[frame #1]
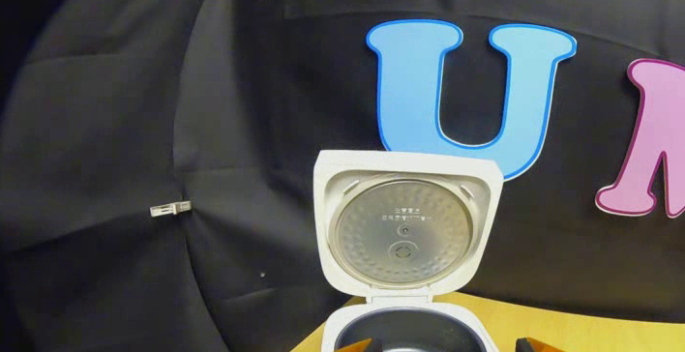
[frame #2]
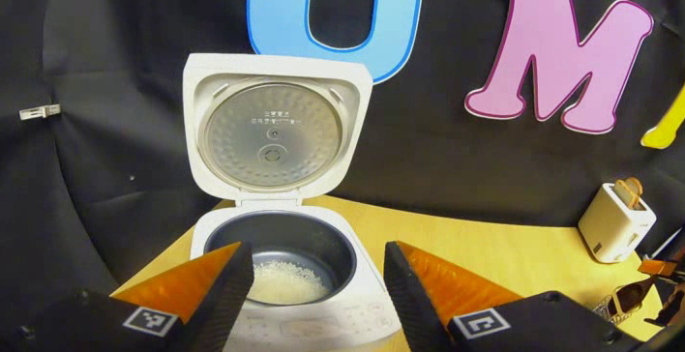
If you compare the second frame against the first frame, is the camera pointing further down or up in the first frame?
up
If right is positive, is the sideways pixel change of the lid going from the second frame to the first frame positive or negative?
positive
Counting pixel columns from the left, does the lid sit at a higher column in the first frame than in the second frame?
yes
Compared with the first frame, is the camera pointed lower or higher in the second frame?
lower
